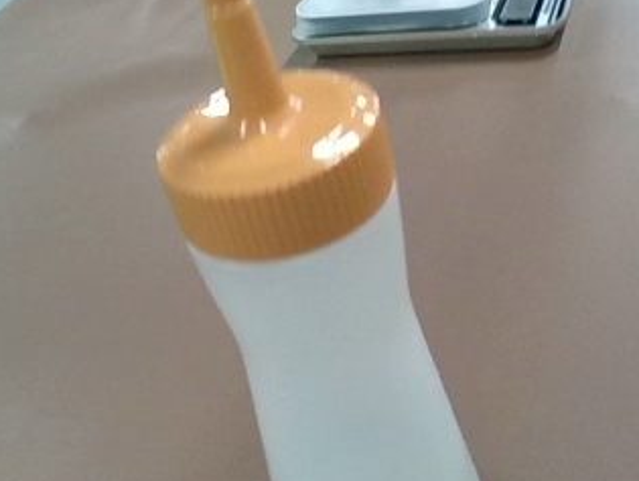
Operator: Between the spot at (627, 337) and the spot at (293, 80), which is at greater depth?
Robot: The spot at (627, 337)
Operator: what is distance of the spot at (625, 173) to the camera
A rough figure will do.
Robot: Approximately 16 in
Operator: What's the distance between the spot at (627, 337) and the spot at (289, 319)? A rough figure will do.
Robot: Approximately 8 in
